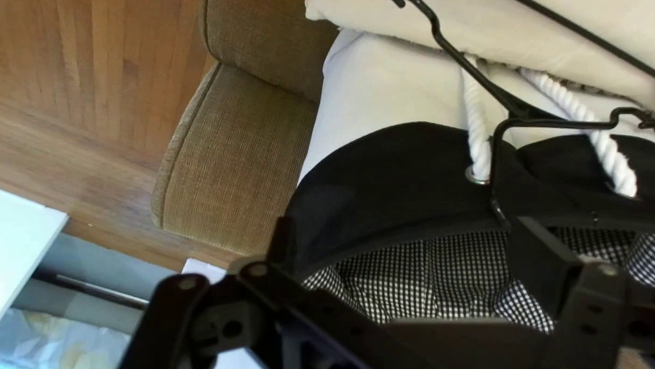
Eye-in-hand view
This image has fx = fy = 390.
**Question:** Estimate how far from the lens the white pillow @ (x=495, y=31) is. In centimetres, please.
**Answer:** 39.2

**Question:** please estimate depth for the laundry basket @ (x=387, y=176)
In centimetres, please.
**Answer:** 31.2

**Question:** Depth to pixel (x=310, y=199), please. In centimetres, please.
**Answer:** 37.2

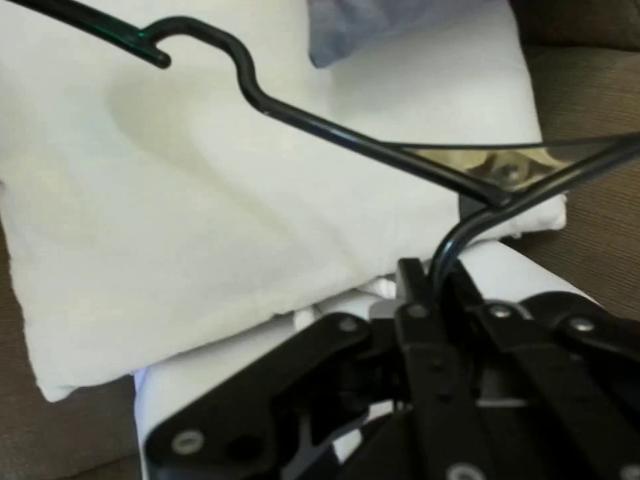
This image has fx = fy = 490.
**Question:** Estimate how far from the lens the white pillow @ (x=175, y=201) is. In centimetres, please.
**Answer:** 31.3

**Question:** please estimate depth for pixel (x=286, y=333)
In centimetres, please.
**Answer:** 38.3

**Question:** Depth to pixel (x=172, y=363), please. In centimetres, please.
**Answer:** 40.1

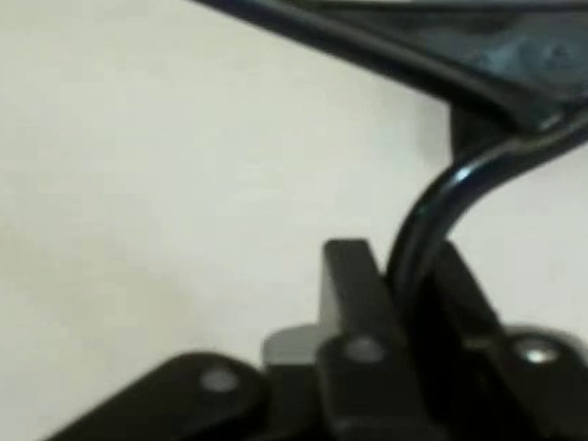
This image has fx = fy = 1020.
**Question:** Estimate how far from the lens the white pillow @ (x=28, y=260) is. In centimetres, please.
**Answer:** 30.2

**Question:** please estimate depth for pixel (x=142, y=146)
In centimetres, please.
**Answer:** 30.5

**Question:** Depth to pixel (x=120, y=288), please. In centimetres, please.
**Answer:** 30.7

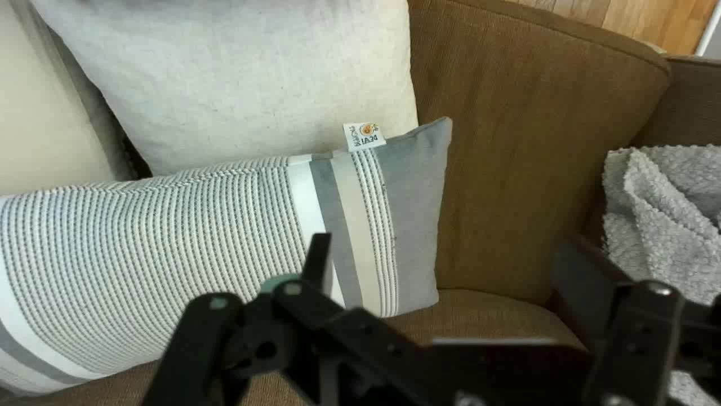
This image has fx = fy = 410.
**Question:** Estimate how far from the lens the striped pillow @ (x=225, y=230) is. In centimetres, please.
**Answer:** 45.6

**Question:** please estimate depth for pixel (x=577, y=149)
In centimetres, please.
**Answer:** 75.9

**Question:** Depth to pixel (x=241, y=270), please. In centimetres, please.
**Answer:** 47.2

